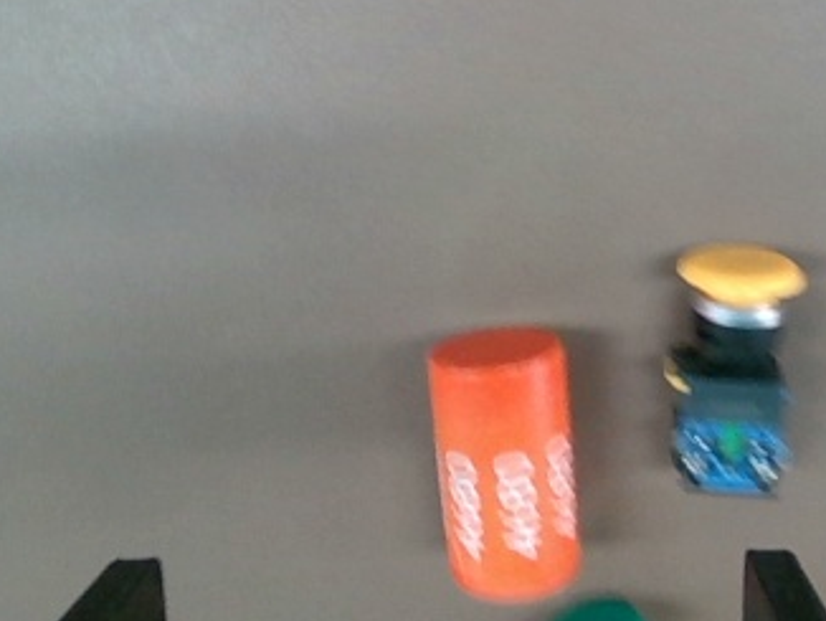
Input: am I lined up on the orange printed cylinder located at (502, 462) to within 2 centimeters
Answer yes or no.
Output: no
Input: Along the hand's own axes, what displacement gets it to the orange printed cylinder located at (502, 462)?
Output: right by 0.4 centimeters, down by 3.5 centimeters, forward by 15.2 centimeters
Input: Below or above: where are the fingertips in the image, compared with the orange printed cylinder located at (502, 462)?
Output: below
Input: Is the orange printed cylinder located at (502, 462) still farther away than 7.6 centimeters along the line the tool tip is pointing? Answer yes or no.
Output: yes
